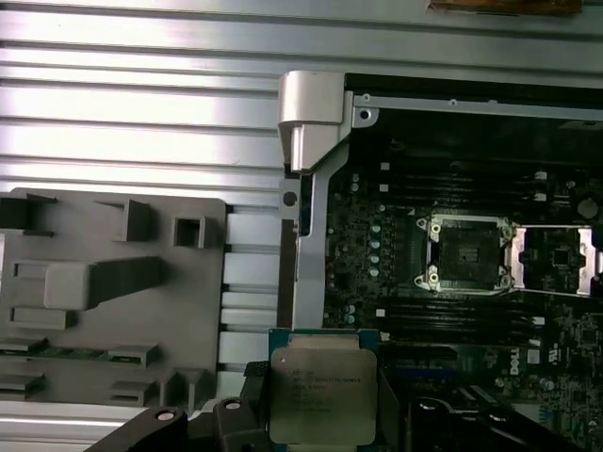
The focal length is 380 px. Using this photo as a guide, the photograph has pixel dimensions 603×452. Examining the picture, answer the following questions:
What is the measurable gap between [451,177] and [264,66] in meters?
0.22

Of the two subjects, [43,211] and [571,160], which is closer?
[571,160]

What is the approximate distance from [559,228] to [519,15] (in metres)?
0.23

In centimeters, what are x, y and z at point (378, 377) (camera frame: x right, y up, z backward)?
(3.1, -5.9, -14.8)

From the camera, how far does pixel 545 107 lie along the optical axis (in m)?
0.21

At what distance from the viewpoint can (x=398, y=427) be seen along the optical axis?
0.11 metres

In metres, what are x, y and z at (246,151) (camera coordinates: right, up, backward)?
(-0.054, 0.080, -0.382)

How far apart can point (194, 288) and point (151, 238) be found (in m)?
0.07

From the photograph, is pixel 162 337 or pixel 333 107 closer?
pixel 333 107

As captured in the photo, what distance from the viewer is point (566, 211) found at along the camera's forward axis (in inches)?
14.21

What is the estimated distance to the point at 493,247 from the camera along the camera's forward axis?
14.01 inches

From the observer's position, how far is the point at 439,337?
354 mm

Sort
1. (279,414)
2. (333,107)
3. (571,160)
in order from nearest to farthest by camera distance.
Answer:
(279,414) < (333,107) < (571,160)

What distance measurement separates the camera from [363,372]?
0.487 ft

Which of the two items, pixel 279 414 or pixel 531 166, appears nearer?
pixel 279 414

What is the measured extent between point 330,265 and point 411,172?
118mm

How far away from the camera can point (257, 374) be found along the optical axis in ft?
0.46

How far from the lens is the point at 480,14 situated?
38.7cm

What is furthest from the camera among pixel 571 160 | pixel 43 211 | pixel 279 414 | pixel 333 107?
pixel 43 211

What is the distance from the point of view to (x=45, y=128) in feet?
1.25

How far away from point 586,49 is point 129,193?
0.49m

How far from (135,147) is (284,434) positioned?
0.33 meters

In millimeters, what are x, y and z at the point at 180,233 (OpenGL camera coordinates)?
(-109, -3, -343)
